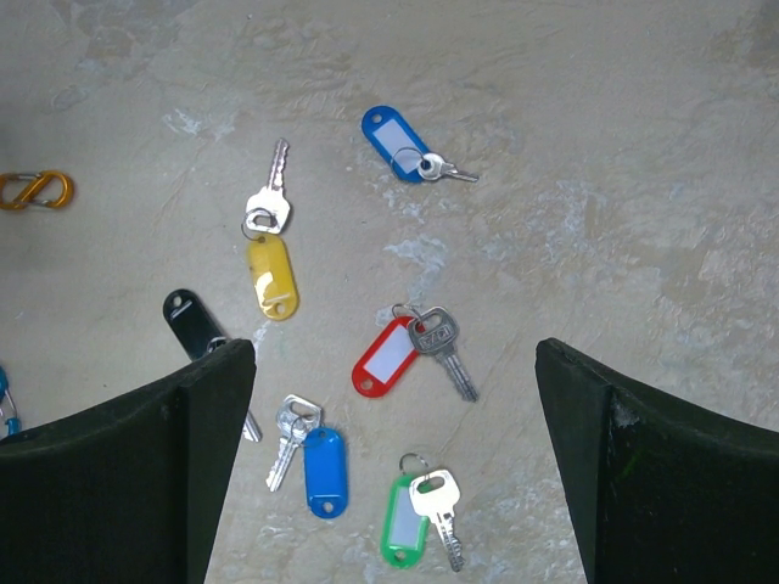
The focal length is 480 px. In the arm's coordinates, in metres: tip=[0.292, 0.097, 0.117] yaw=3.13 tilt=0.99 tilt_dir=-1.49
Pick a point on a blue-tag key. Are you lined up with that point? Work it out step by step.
Blue-tag key: pixel (392, 140)
Where the gripper would land if it went straight down: (423, 346)
Error right in the picture ≈ -0.015 m
Error up in the picture ≈ 0.110 m
Picture right, in the arm's axes = (cos(yaw), sin(yaw)) = (cos(3.13), sin(3.13)) = (-1.000, 0.012)
Picture up, in the arm's axes = (-sin(yaw), cos(yaw)) = (-0.012, -1.000)
Move = error right × picture right + error up × picture up = -0.015 × (-1.000, 0.012) + 0.110 × (-0.012, -1.000) = (0.014, -0.110) m
Target = tip + move = (0.292, 0.097) + (0.014, -0.110) = (0.306, -0.013) m
Length of the move = √(0.014² + (-0.110)²) = 0.111 m
Lined up (within 0.02 m)? 0.111 ≥ 0.02, so no
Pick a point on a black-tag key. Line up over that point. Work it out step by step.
Black-tag key: pixel (191, 321)
Where the gripper would land if it went straight down: (423, 346)
Error right in the picture ≈ -0.129 m
Error up in the picture ≈ 0.014 m
Picture right, in the arm's axes = (cos(yaw), sin(yaw)) = (cos(3.13), sin(3.13)) = (-1.000, 0.012)
Picture up, in the arm's axes = (-sin(yaw), cos(yaw)) = (-0.012, -1.000)
Move = error right × picture right + error up × picture up = -0.129 × (-1.000, 0.012) + 0.014 × (-0.012, -1.000) = (0.129, -0.016) m
Target = tip + move = (0.292, 0.097) + (0.129, -0.016) = (0.421, 0.081) m
Length of the move = √(0.129² + (-0.016)²) = 0.130 m
Lined up before moving (within 0.02 m)? 0.130 ≥ 0.02, so no
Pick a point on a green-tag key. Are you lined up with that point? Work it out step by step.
Green-tag key: pixel (403, 520)
Where the gripper would land if it went straight down: (423, 346)
Error right in the picture ≈ -0.012 m
Error up in the picture ≈ -0.090 m
Picture right, in the arm's axes = (cos(yaw), sin(yaw)) = (cos(3.13), sin(3.13)) = (-1.000, 0.012)
Picture up, in the arm's axes = (-sin(yaw), cos(yaw)) = (-0.012, -1.000)
Move = error right × picture right + error up × picture up = -0.012 × (-1.000, 0.012) + (-0.090) × (-0.012, -1.000) = (0.013, 0.090) m
Target = tip + move = (0.292, 0.097) + (0.013, 0.090) = (0.305, 0.187) m
Length of the move = √(0.013² + 0.090²) = 0.091 m
Lined up (within 0.02 m)? 0.091 ≥ 0.02, so no
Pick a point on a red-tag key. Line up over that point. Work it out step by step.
Red-tag key: pixel (388, 358)
Where the gripper would land if it went straight down: (423, 346)
Error right in the picture ≈ -0.019 m
Error up in the picture ≈ -0.006 m
Picture right, in the arm's axes = (cos(yaw), sin(yaw)) = (cos(3.13), sin(3.13)) = (-1.000, 0.012)
Picture up, in the arm's axes = (-sin(yaw), cos(yaw)) = (-0.012, -1.000)
Move = error right × picture right + error up × picture up = -0.019 × (-1.000, 0.012) + (-0.006) × (-0.012, -1.000) = (0.019, 0.006) m
Target = tip + move = (0.292, 0.097) + (0.019, 0.006) = (0.311, 0.103) m
Length of the move = √(0.019² + 0.006²) = 0.01992 m
Lined up before moving (within 0.02 m)? 0.01992 < 0.02, so yes
